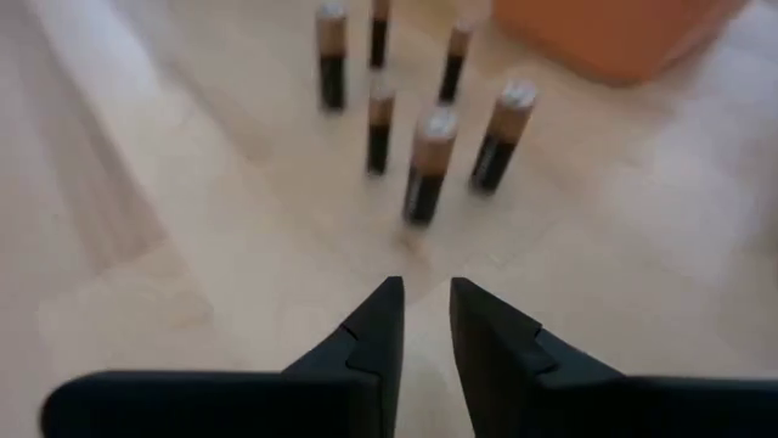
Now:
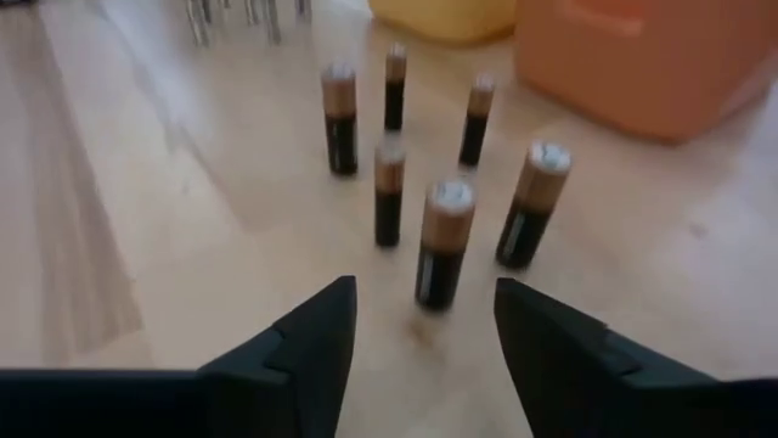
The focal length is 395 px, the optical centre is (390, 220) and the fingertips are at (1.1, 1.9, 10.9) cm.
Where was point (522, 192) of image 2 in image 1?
[493, 125]
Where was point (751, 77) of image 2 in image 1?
[694, 28]
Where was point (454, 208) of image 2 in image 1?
[440, 136]
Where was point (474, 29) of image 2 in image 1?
out of view
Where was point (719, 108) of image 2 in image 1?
[665, 53]
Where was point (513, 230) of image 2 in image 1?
[485, 158]
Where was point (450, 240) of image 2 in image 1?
[435, 163]
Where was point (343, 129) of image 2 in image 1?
[335, 66]
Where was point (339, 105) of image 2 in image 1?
[333, 43]
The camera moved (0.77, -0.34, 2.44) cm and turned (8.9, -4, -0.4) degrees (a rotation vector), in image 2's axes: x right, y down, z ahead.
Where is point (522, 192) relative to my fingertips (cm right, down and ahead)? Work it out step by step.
In image 1: (493, 125)
Lens distortion: small
Corrected for the turn = (493, 125) rotated by (-8.9, 4, 0.4) degrees = (521, 188)
Parallax in y = 188 - 192 = -4 px, too small to triangulate
Depth ≈ 12.8 cm
Right of the camera = (x - centre x) * depth / focal length = (522 - 390) * 12.8 / 395 = 4.3 cm
Down from the camera = (y - centre y) * depth / focal length = (192 - 220) * 12.8 / 395 = -0.9 cm
From the fingertips = (right, down, depth) - fingertips = (4.3, -0.9, 12.8) - (1.1, 1.9, 10.9) = (3.2, -2.8, 1.9) cm
If I closed now, would that point be between the fingertips? no
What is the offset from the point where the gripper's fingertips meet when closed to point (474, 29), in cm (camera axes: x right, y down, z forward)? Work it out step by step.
In image 1: out of view, so can't triangulate
Depth ≈ 29.4 cm
Right of the camera = (x - centre x) * depth / focal length = (474 - 390) * 29.4 / 395 = 6.3 cm
Down from the camera = (y - centre y) * depth / focal length = (29 - 220) * 29.4 / 395 = -14.2 cm
From the fingertips = (right, down, depth) - fingertips = (6.3, -14.2, 29.4) - (1.1, 1.9, 10.9) = (5.2, -16.1, 18.5) cm
If I closed now, would that point be between the fingertips? no
